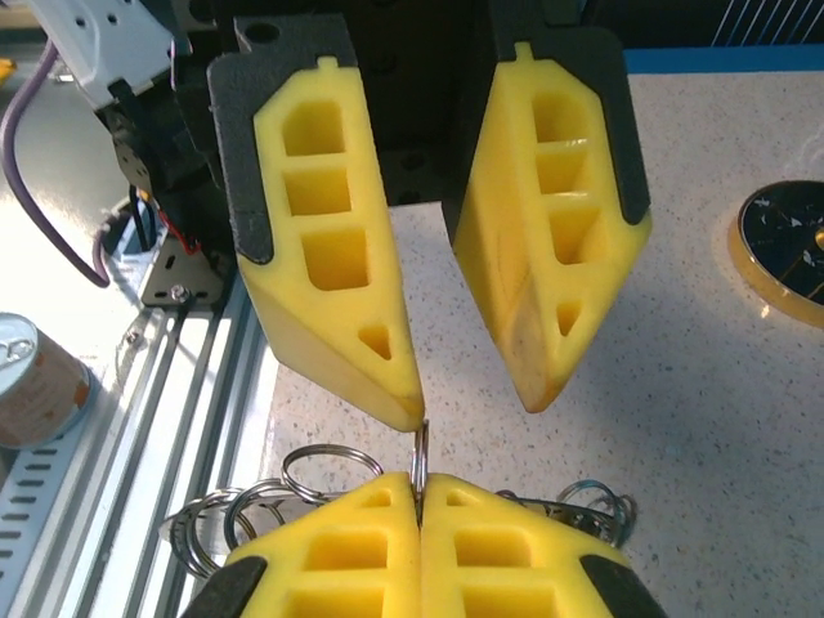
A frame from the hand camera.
Operator: Is the tin can left or right of the robot hand?
Robot: left
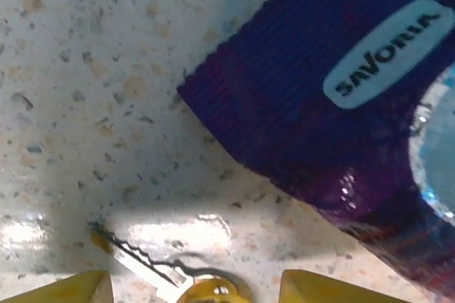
Operator: Is the purple snack packet left or right of the robot hand?
Robot: right
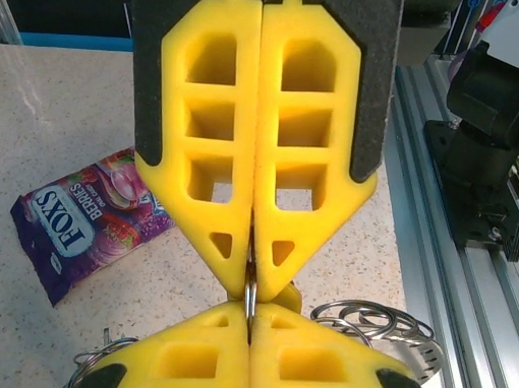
Operator: Is the purple foil snack packet left or right of the robot hand?
Robot: left
